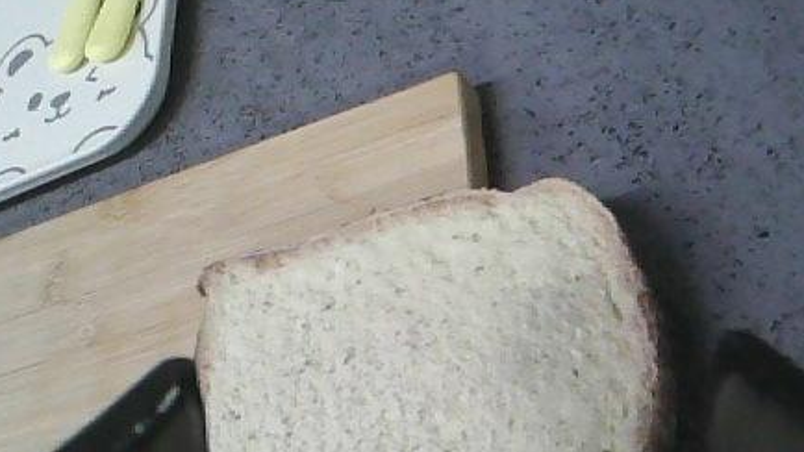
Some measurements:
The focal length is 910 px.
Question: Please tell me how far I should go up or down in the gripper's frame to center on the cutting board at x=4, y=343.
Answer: You'd move 11.3 centimeters down.

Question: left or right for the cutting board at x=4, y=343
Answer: Easy: left.

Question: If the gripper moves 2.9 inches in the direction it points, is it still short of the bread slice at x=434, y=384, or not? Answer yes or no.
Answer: yes

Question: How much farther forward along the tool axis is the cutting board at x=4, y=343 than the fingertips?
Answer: 19.9 centimeters in the pointing direction.

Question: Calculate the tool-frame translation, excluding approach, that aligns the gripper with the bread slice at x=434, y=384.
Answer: Shift 0.7 centimeters left and 6.5 centimeters down.

